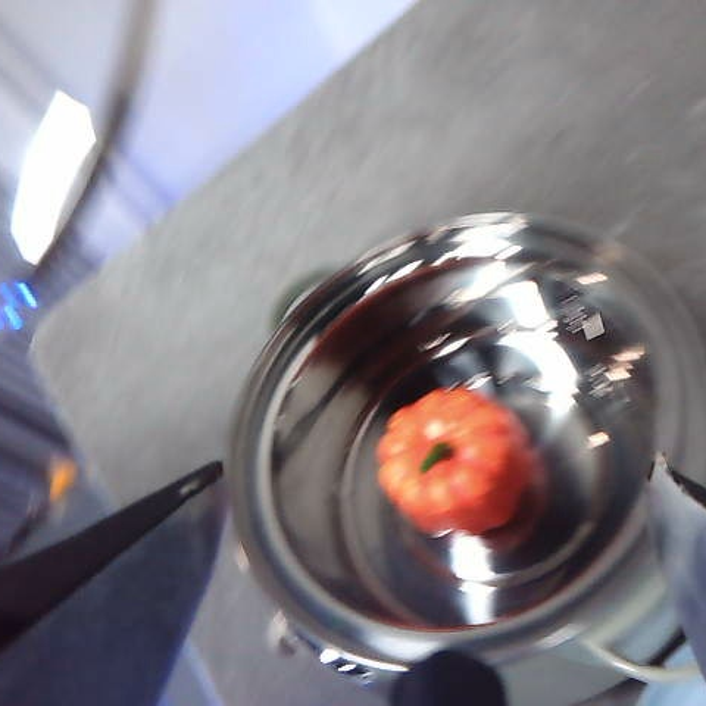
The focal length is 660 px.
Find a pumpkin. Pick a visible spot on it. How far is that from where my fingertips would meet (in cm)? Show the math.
Where the fingertips would meet: pixel (437, 478), depth ≈ 13.4 cm
Pumpkin: pixel (453, 458), depth ≈ 33.3 cm
Ahead = object depth - fingertip depth = 33.3 - 13.4 = 19.9 cm
Right of the fingertips ≈ 0.8 cm
Down from the fingertips ≈ 2.8 cm
Straight-line distance = sqrt(ahead^2 + right^2 + down^2) = sqrt(19.9^2 + 0.8^2 + 2.8^2) = 20.1 cm
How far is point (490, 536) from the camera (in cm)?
36.2
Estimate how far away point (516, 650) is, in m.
0.250
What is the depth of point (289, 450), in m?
0.358
